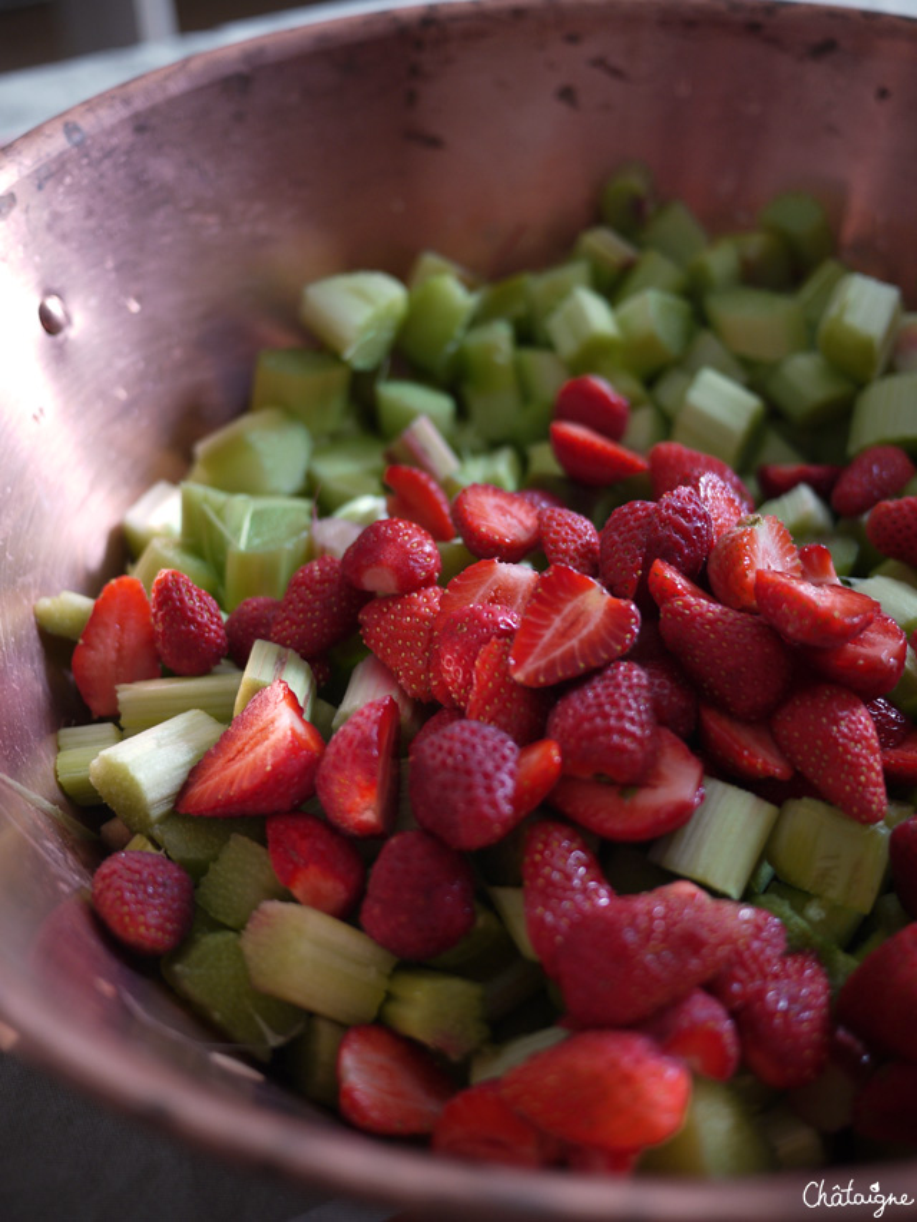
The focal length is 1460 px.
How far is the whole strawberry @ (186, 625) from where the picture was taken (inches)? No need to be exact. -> roughly 12 in
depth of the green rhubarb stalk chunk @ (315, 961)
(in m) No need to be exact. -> roughly 0.26 m
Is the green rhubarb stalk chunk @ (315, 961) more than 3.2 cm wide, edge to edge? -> nope
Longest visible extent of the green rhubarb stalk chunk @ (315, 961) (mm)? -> roughly 27 mm
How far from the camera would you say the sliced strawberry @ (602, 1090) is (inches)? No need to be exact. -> roughly 9 in
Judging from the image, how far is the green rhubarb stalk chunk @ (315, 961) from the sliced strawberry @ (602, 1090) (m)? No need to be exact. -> roughly 0.06 m
